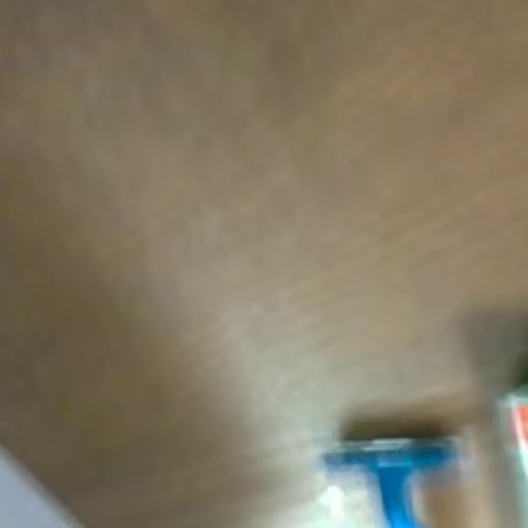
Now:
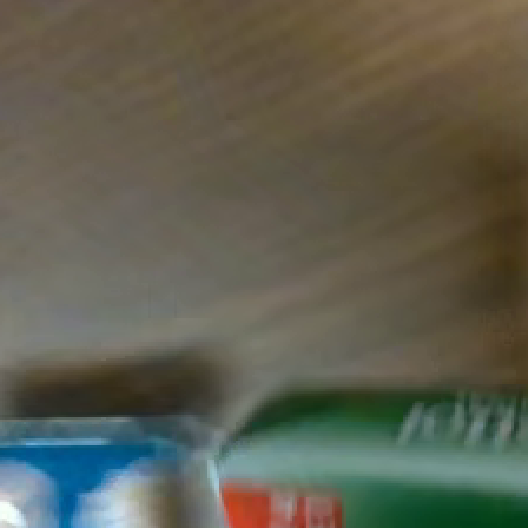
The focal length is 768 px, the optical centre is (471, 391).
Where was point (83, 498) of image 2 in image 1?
[390, 485]
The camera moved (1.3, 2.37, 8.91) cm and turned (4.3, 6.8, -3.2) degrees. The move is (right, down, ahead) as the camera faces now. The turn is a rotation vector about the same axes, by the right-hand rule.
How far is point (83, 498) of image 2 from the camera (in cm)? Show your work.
In image 1: (390, 485)
Lens distortion: small
With the camera's turn undone = (390, 485) rotated by (-4.3, -6.8, 3.2) degrees = (288, 539)
Shift in x = 288 - 83 = 205 px
Pixels from centre = 288 - 471 = -183 px
Depth = (focal length · move right - pixels from centre · move ahead) / shift = (768 · 1.3 - (-183) · 8.91) / 205 = (998.4 - (-1630.53)) / 205 = 2628.93 / 205 = 12.8 cm
